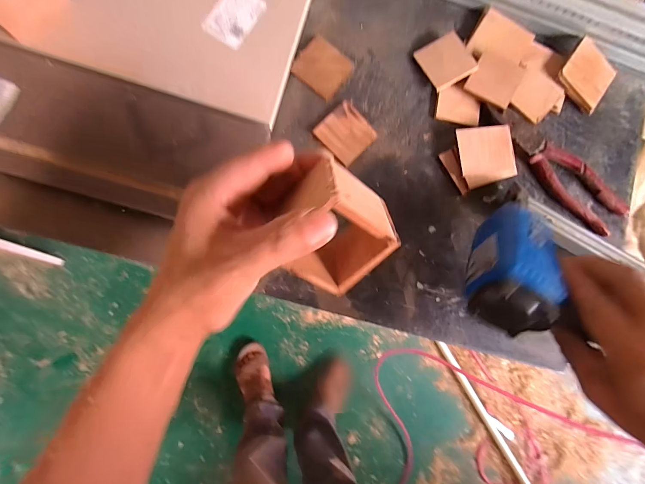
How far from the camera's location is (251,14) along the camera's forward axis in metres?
0.333

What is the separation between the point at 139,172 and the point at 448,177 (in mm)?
314

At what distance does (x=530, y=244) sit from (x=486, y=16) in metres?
0.281

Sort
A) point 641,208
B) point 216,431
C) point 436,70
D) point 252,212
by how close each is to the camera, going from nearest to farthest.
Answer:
point 252,212
point 436,70
point 216,431
point 641,208

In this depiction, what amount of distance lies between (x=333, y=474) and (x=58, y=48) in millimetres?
892

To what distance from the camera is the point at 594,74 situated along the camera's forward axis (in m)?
0.377

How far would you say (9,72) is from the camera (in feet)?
0.978

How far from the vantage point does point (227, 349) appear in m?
1.106

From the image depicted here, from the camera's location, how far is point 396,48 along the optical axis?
14.57 inches

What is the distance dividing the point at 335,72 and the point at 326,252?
0.214 meters

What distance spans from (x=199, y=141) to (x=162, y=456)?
1.105m

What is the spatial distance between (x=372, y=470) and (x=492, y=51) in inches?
49.31

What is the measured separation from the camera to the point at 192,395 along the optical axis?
107.3cm

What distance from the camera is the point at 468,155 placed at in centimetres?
35.1

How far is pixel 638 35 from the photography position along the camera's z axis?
365 mm

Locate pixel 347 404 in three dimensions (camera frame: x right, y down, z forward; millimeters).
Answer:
(87, 553, 1127)

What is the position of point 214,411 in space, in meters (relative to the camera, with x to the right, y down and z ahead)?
(-0.356, 0.557, 1.085)

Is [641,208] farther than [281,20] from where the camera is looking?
Yes

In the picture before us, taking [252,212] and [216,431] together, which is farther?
[216,431]

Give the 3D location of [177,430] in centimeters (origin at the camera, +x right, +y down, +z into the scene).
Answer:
(-46.1, 59.9, 104.7)

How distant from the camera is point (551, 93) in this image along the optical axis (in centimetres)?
36.9

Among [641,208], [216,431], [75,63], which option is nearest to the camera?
[75,63]

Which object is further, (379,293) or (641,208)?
(641,208)
